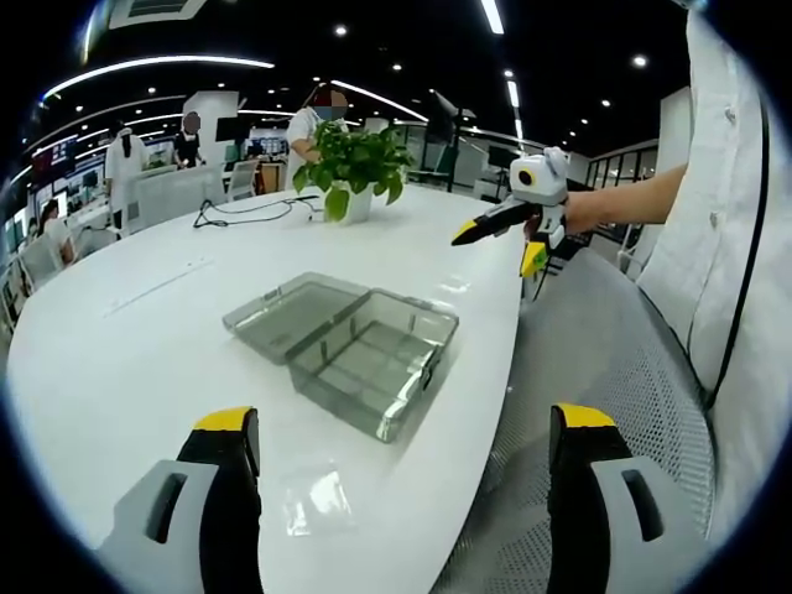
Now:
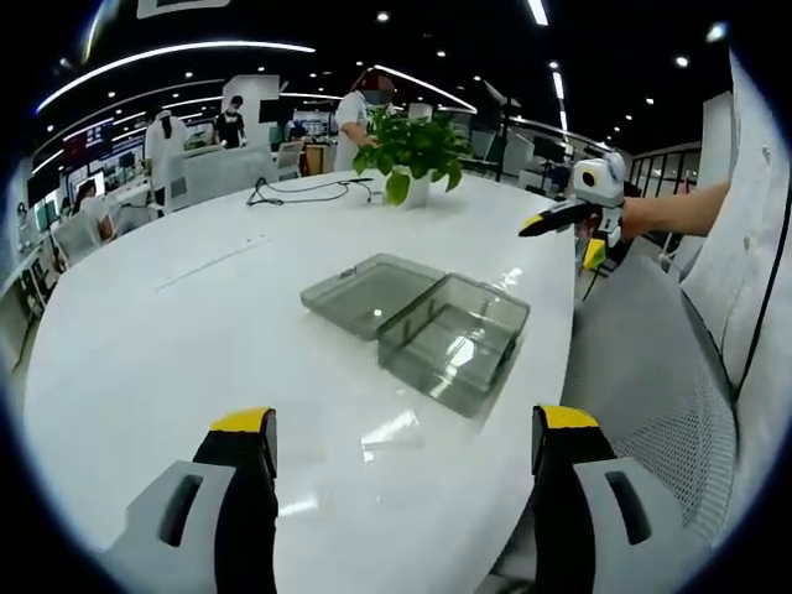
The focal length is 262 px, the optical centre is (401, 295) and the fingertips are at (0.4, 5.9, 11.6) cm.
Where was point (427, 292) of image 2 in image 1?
[346, 310]
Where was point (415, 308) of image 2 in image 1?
[331, 329]
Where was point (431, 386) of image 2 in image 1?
[347, 411]
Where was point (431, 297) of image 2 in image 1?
[351, 315]
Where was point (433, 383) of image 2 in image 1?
[350, 407]
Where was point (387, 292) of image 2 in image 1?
[309, 313]
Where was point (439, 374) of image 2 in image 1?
[357, 397]
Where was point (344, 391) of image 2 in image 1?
[262, 417]
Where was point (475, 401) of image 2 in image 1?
[395, 425]
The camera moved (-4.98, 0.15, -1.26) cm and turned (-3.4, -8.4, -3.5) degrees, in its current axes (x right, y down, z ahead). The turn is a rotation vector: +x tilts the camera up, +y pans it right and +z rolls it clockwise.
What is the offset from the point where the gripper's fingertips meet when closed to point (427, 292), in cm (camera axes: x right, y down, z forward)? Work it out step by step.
In image 1: (346, 310)
Lens distortion: small
Without the rotation = (346, 310) rotated by (3.4, 8.4, 3.5) degrees = (385, 292)
Shift in x = 385 - 427 = -42 px
Pixels from centre = 385 - 401 = -16 px
Depth = (focal length * move right - pixels from centre * move ahead) / shift = (262 * (-4.98) - (-16) * (-1.26)) / (-42) = (-1304.76 - 20.16) / (-42) = -1324.92 / (-42) = 31.5 cm
Right of the camera = (x - centre x) * depth / focal length = (427 - 401) * 31.5 / 262 = 3.1 cm
Down from the camera = (y - centre y) * depth / focal length = (292 - 295) * 31.5 / 262 = -0.4 cm
Offset = (right, down, depth) - fingertips = (3.1, -0.4, 31.5) - (0.4, 5.9, 11.6) = (2.7, -6.3, 19.9) cm
Between the fingers? no
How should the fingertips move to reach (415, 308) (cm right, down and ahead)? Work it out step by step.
In image 1: (331, 329)
Lens distortion: small
Without the rotation = (331, 329) rotated by (3.4, 8.4, 3.5) degrees = (370, 310)
Shift in x = 370 - 415 = -45 px
Pixels from centre = 370 - 401 = -31 px
Depth = (focal length * move right - pixels from centre * move ahead) / shift = (262 * (-4.98) - (-31) * (-1.26)) / (-45) = (-1304.76 - 39.06) / (-45) = -1343.82 / (-45) = 29.9 cm
Right of the camera = (x - centre x) * depth / focal length = (415 - 401) * 29.9 / 262 = 1.6 cm
Down from the camera = (y - centre y) * depth / focal length = (308 - 295) * 29.9 / 262 = 1.5 cm
Offset = (right, down, depth) - fingertips = (1.6, 1.5, 29.9) - (0.4, 5.9, 11.6) = (1.2, -4.4, 18.3) cm
Between the fingers? no
